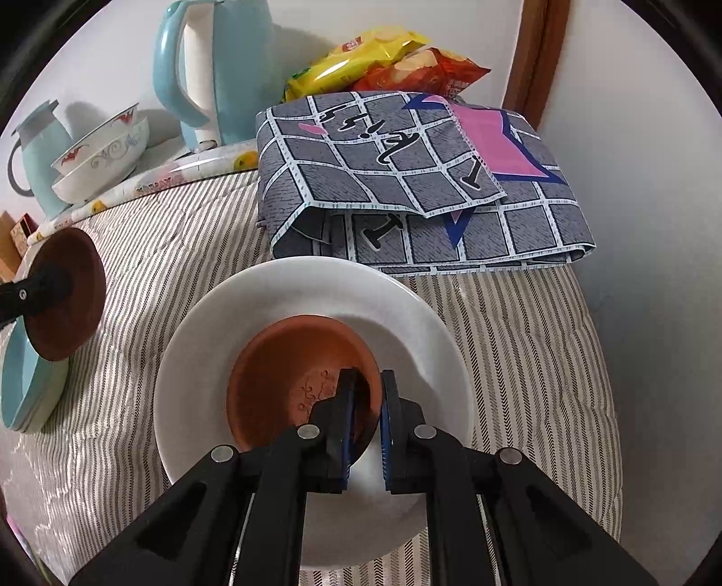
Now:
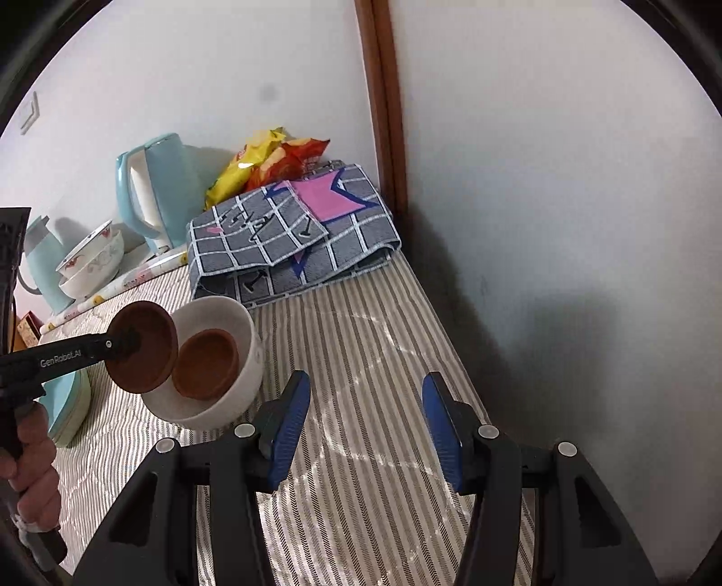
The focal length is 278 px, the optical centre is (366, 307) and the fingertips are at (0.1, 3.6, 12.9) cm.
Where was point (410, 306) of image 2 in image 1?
[586, 339]
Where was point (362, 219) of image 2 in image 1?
[551, 196]
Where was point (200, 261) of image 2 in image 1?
[300, 174]
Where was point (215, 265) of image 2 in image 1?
[332, 189]
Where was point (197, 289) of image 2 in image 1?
[290, 227]
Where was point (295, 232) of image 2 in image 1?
[453, 174]
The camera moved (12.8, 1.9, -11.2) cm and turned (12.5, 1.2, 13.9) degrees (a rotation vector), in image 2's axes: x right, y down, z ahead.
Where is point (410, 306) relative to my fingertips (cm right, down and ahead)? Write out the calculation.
In image 1: (586, 339)
Lens distortion: too large to triangulate
Depth by eye ≈ 27.6 cm
Right of the camera = (x - centre x) × depth / focal length = (410 - 366) × 27.6 / 278 = 4.4 cm
Down from the camera = (y - centre y) × depth / focal length = (306 - 307) × 27.6 / 278 = -0.1 cm
From the fingertips = (right, down, depth) - fingertips = (4.4, -0.1, 27.6) - (0.1, 3.6, 12.9) = (4.3, -3.7, 14.7) cm
Would closing now pinch that exact spot? no
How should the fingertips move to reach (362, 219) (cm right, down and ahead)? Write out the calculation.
In image 1: (551, 196)
Lens distortion: too large to triangulate
Depth by eye ≈ 30.7 cm
Right of the camera ≈ -0.5 cm
Down from the camera ≈ -10.0 cm
From the fingertips = (right, down, depth) - fingertips = (-0.5, -10.0, 30.7) - (0.1, 3.6, 12.9) = (-0.6, -13.6, 17.8) cm
Would closing now pinch that exact spot? no
